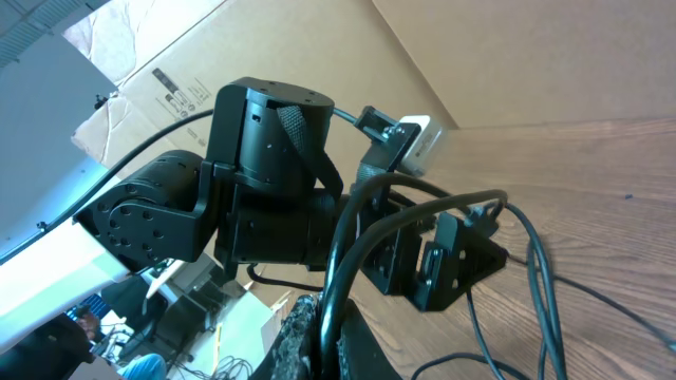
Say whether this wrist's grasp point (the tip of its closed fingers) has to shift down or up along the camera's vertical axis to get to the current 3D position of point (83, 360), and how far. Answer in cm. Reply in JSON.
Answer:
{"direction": "down", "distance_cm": 13.8}

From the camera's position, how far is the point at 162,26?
955mm

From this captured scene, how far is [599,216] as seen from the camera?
0.48m

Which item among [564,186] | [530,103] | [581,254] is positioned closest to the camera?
[581,254]

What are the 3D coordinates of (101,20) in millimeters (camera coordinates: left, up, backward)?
(644, 464, -937)

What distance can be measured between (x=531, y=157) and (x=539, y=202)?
137mm

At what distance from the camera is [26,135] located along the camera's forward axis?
343.4 cm

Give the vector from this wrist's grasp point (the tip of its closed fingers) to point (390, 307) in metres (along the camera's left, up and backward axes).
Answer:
(-0.105, -0.191, -0.550)

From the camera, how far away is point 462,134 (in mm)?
964

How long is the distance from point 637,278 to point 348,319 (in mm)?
470

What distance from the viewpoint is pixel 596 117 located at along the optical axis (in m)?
0.62

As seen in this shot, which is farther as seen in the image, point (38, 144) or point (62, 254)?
point (38, 144)

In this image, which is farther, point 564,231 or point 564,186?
point 564,186

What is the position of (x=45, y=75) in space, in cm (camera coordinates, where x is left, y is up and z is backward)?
(293.6, 114.5, -344.3)

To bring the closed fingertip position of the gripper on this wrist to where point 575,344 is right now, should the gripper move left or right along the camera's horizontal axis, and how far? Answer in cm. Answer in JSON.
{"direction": "right", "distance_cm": 27.2}

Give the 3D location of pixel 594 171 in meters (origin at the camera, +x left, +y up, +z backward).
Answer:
(-0.417, 0.027, -0.545)

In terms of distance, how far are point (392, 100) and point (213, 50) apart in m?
0.52

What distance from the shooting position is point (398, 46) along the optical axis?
100.4cm

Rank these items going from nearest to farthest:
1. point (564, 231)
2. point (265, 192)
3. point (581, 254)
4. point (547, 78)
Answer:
1. point (265, 192)
2. point (581, 254)
3. point (564, 231)
4. point (547, 78)

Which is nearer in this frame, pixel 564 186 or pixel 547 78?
pixel 564 186

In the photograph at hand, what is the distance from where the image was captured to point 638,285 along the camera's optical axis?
1.255ft

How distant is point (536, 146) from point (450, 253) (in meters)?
0.59

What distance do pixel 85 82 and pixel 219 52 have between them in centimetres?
353.6

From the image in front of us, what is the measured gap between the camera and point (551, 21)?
1.804 feet

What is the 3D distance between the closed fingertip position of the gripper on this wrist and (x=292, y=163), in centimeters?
12.5

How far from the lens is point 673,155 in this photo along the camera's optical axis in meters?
0.47

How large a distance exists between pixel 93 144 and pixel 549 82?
1.11m
